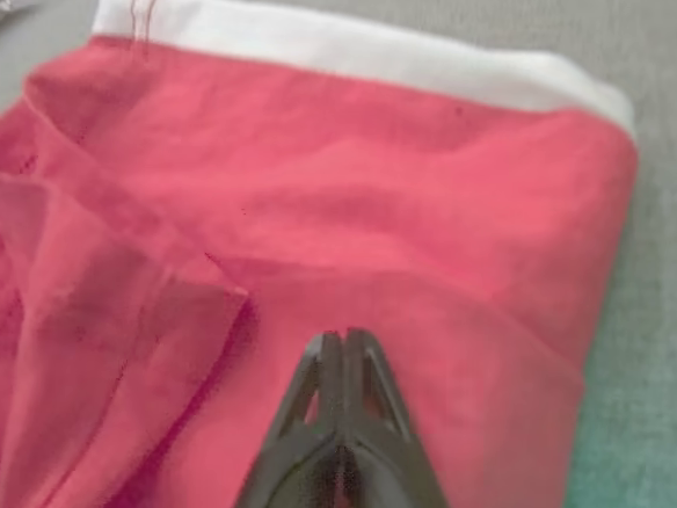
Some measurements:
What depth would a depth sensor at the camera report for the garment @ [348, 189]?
12.8 centimeters

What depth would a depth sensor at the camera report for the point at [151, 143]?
15.5 centimeters

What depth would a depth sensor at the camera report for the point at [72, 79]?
16.3 centimeters

